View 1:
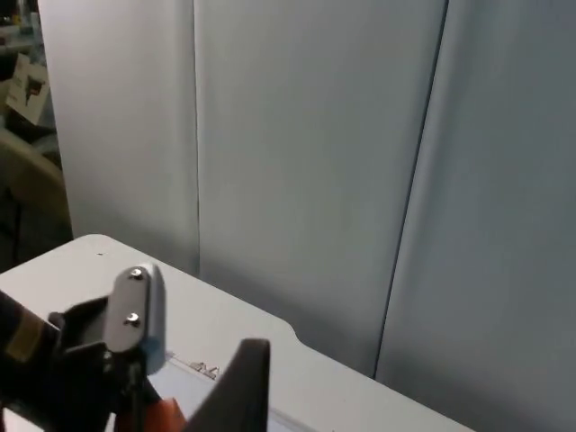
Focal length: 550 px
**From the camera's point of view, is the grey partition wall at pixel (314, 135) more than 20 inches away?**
Yes.

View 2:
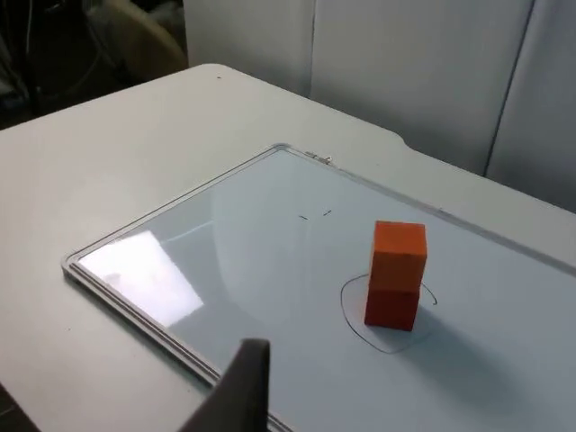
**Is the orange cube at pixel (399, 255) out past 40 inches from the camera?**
No.

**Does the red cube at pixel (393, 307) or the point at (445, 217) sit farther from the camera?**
The point at (445, 217).

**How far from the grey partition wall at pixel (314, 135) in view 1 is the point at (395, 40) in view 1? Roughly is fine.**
7 inches.

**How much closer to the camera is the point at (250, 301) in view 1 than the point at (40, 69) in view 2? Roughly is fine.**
72 inches.

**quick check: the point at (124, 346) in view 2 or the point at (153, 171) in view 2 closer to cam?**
The point at (124, 346) in view 2.

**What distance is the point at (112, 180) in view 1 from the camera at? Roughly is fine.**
43 inches.

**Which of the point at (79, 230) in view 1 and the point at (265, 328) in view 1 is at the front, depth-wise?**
The point at (265, 328) in view 1.

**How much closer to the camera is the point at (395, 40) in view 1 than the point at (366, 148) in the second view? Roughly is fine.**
9 inches.

